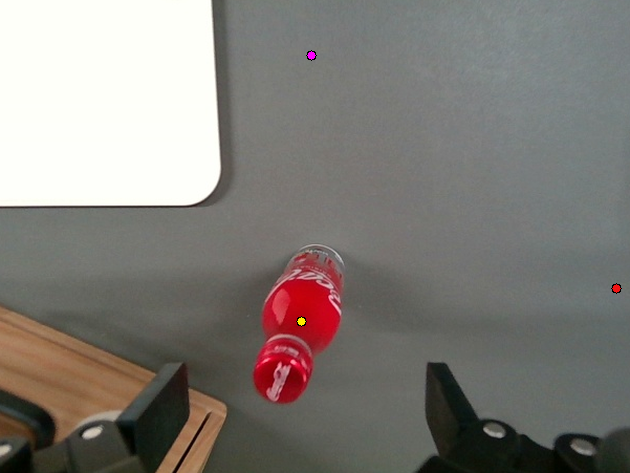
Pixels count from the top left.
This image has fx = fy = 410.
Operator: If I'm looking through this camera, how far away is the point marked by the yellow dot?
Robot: 243 millimetres
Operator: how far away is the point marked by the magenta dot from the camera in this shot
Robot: 340 millimetres
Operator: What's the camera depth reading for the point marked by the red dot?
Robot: 359 millimetres
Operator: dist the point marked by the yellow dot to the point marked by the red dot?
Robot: 308 millimetres
